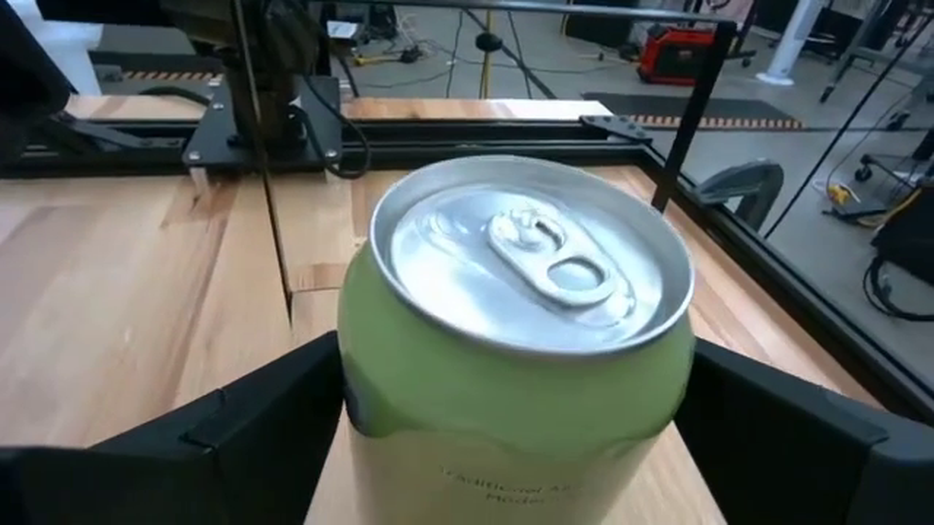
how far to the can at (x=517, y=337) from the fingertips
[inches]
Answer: 1.8
